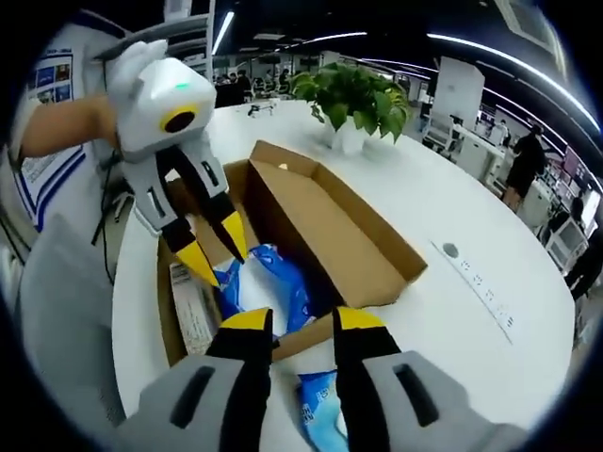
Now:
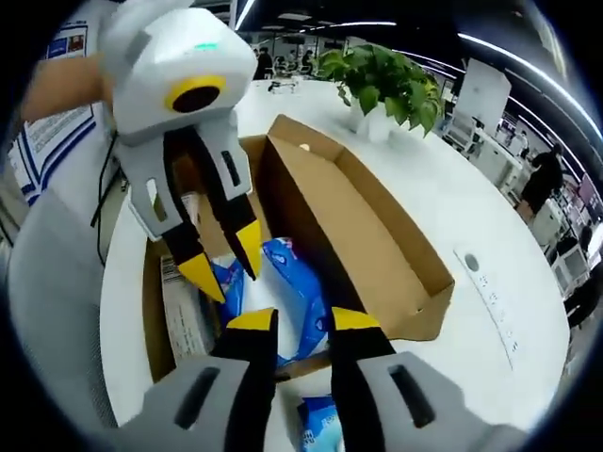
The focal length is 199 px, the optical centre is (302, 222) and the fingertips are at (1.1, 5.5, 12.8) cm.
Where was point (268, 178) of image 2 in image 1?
[252, 197]
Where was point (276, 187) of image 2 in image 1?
[260, 204]
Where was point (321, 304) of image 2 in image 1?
[304, 291]
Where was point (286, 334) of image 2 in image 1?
[277, 320]
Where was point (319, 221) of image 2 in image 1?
[298, 229]
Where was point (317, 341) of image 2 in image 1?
[303, 322]
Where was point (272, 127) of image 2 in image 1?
[253, 152]
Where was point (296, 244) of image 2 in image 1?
[280, 247]
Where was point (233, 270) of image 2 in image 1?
[230, 273]
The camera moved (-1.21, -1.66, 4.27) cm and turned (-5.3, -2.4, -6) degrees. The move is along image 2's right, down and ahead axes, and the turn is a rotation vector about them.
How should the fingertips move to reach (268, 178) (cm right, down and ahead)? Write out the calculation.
Same point in image 1: (252, 197)
Lens distortion: small
Without the rotation = (252, 197) rotated by (5.3, 2.4, 6) degrees = (264, 174)
Shift in x = 264 - 268 = -4 px, too small to triangulate
Estimated depth ≈ 28.9 cm
Right of the camera ≈ -5.1 cm
Down from the camera ≈ -6.6 cm
Offset = (right, down, depth) - fingertips = (-5.1, -6.6, 28.9) - (1.1, 5.5, 12.8) = (-6.2, -12.1, 16.1) cm
Is that point where the fingertips would close? no
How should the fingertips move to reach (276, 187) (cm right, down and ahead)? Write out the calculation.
Same point in image 1: (260, 204)
Lens distortion: small
Without the rotation = (260, 204) rotated by (5.3, 2.4, 6) degrees = (271, 182)
Shift in x = 271 - 276 = -5 px, too small to triangulate
Estimated depth ≈ 25.9 cm
Right of the camera = (x - centre x) · depth / focal length = (276 - 302) · 25.9 / 199 = -3.4 cm
Down from the camera = (y - centre y) · depth / focal length = (187 - 222) · 25.9 / 199 = -4.6 cm
Offset = (right, down, depth) - fingertips = (-3.4, -4.6, 25.9) - (1.1, 5.5, 12.8) = (-4.5, -10.1, 13.1) cm
Is that point where the fingertips would close? no
